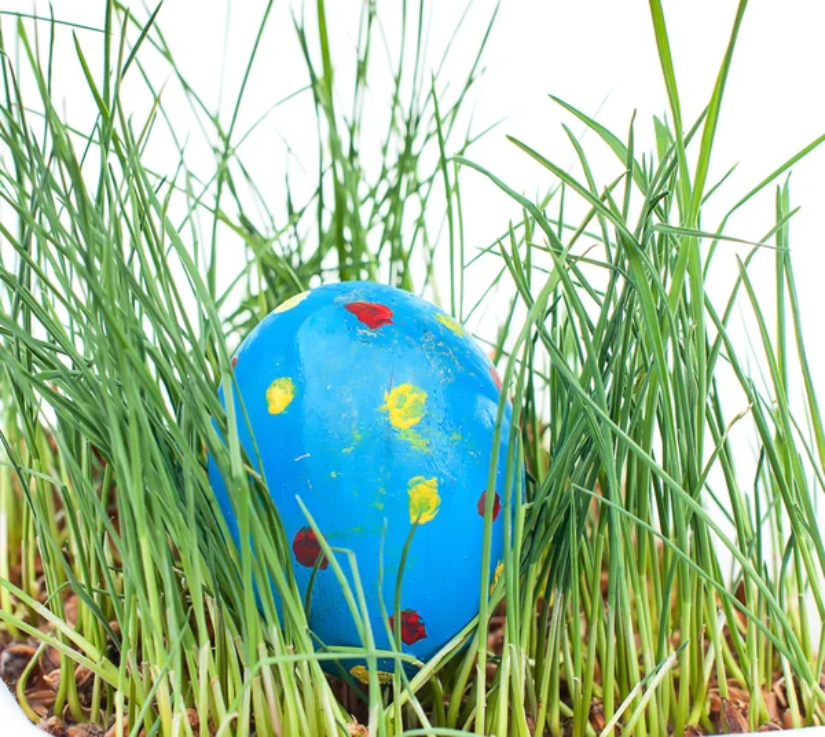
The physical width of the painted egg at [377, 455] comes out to 4 cm.
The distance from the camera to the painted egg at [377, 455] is 19 cm.
